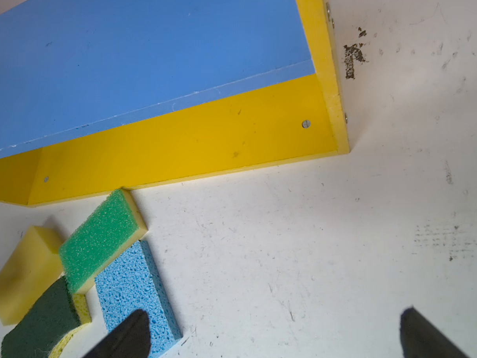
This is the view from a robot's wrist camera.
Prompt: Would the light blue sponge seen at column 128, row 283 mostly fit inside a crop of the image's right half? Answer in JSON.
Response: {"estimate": "no"}

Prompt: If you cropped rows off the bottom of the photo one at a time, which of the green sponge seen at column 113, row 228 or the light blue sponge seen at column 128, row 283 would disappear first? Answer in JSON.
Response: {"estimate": "the light blue sponge"}

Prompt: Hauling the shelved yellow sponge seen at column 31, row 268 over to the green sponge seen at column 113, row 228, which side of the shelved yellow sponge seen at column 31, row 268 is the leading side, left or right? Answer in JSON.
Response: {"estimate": "right"}

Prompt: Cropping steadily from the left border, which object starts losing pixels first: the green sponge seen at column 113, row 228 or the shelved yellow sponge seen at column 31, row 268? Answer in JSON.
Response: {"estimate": "the shelved yellow sponge"}

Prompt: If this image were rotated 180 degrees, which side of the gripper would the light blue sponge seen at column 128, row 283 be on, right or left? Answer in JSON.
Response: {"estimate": "right"}

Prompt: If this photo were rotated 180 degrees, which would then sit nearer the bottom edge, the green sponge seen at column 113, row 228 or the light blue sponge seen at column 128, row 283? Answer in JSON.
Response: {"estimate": "the green sponge"}

